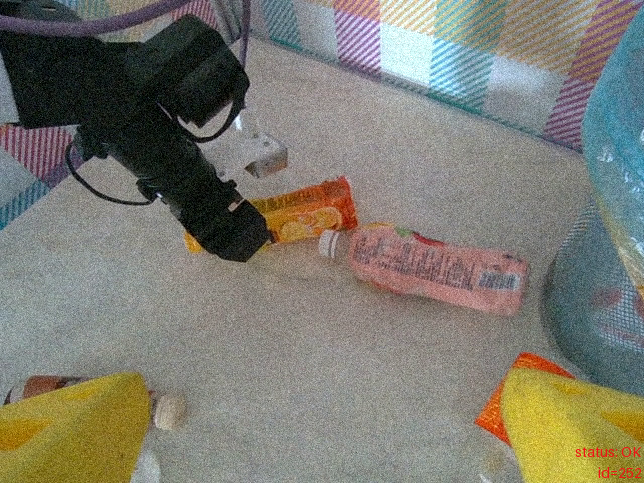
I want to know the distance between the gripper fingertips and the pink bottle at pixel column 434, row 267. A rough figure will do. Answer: about 310 mm
